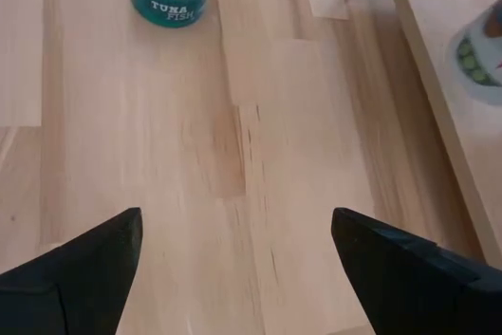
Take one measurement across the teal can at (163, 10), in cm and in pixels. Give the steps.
True span ≈ 5.1 cm
Endpoints: (138, 10), (202, 10)
Span in the image = 202 - 138 = 64 px
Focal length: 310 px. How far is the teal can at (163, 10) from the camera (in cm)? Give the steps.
Depth = focal length × true span / span in the image = 310 × 5.1 / 64 = 24.7 cm
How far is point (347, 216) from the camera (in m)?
0.10
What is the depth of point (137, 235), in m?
0.10
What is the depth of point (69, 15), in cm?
23.5
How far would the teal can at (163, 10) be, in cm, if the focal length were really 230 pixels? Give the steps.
Depth = focal length × true span / span in the image = 230 × 5.1 / 64 = 18.3 cm
